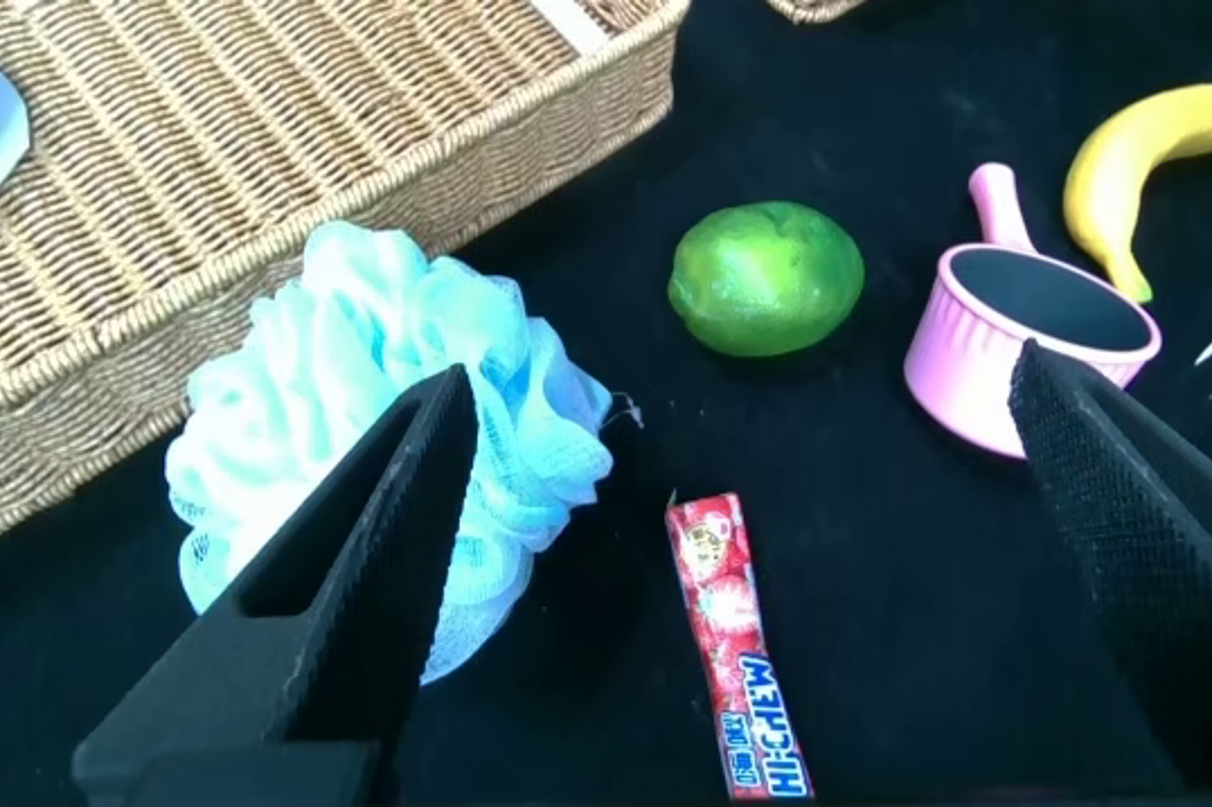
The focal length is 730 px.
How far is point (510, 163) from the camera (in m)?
0.309
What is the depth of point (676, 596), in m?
0.290
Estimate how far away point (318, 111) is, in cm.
33.8
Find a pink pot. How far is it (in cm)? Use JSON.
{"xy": [1095, 318], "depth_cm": 30.1}
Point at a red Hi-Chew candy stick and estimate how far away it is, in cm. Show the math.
Pixel: (767, 769)
Edges: (704, 661), (765, 645)
Apparent size = √((765 − 704)² + (661 − 645)²) = 63 px
Actual size ≈ 2.3 cm
Distance = focal length × actual size ÷ apparent size = 730 × 2.3 ÷ 63 = 26.7 cm
